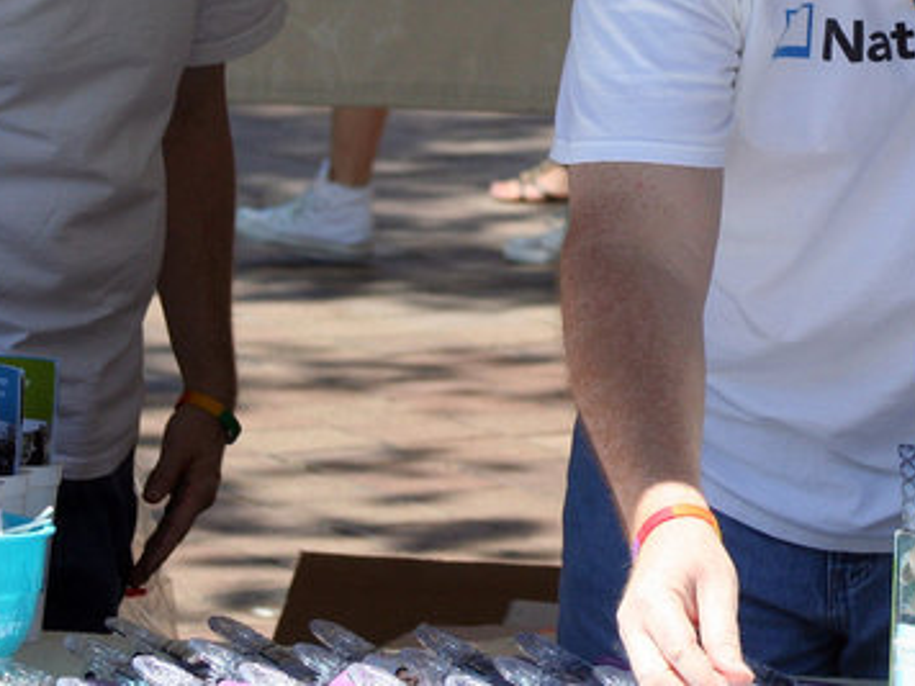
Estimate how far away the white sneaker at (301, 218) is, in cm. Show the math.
Opposite edges: (236, 216), (374, 216)
Actual size parallel to the image plane ≈ 35.9 cm
Size in the image = 374 − 236 = 138 px
Focal length ≈ 5450 px
Distance = focal length × actual size / size in the image = 5450 × 35.9 / 138 = 1417.8 cm
